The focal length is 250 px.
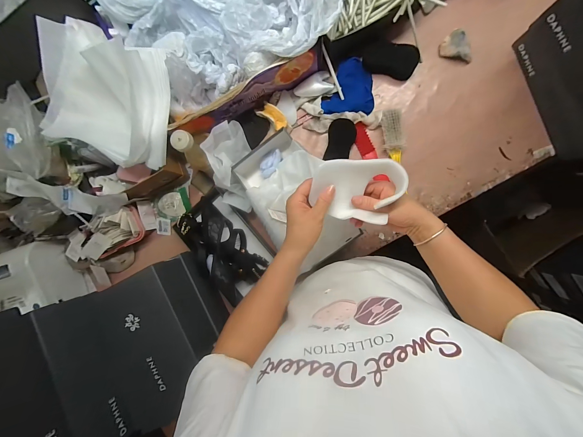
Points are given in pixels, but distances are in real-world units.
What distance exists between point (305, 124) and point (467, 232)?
2.333ft

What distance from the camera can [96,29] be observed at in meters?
0.561

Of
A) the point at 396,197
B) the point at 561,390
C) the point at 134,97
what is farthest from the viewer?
the point at 134,97

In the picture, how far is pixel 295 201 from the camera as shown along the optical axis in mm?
388

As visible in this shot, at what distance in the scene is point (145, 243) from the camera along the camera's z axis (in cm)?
70.6

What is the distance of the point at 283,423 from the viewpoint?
0.204 meters

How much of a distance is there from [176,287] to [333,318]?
369 millimetres

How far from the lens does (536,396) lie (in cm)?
17.9

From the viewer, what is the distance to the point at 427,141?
23.44 inches

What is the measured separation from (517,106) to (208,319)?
2.815ft

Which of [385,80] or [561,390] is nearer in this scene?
[561,390]

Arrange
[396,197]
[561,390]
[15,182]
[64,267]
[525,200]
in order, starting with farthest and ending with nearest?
[525,200] → [64,267] → [15,182] → [396,197] → [561,390]

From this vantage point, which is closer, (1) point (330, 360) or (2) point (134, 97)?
(1) point (330, 360)

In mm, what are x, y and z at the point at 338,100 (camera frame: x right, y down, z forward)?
(115, -287, 598)

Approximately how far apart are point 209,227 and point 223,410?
409 millimetres

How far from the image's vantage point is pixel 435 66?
0.586 meters

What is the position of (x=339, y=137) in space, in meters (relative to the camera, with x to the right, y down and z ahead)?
(0.115, -0.193, 0.586)

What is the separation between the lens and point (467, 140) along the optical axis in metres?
0.583

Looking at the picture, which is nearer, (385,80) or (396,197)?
(396,197)

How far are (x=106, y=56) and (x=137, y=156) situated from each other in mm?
195

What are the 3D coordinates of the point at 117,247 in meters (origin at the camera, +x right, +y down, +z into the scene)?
(-0.456, 0.076, 0.647)

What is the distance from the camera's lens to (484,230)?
2.804ft

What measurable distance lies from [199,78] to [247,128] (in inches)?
5.63
